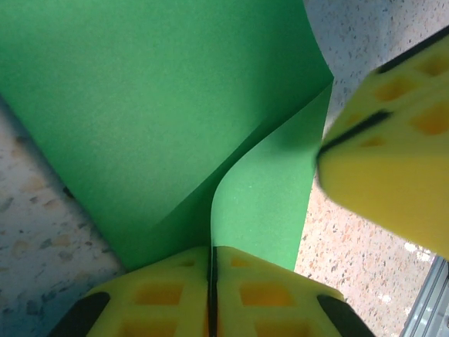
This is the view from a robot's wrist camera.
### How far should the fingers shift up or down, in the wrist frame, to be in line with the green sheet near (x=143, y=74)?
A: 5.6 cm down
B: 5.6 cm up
B: 5.6 cm up

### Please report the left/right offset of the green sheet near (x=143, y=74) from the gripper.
1.7 cm to the left

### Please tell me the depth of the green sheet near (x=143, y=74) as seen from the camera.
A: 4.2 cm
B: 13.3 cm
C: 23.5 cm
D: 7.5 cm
D: 7.5 cm

